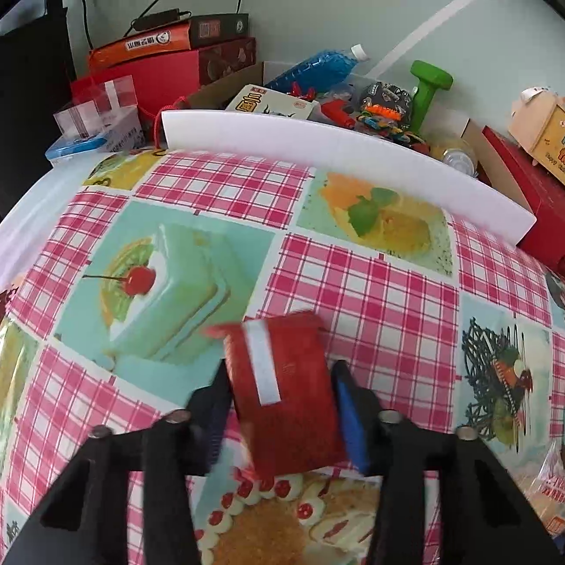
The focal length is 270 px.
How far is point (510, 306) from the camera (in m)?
0.151
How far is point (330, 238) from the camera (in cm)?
16.4
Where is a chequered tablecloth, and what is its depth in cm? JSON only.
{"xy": [369, 296], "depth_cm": 15.0}
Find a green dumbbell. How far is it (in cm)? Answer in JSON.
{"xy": [426, 91], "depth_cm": 29.0}
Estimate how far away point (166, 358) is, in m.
0.127
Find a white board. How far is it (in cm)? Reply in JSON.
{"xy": [326, 144], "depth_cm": 20.0}
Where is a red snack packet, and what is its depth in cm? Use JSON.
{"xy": [287, 400], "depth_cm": 9.9}
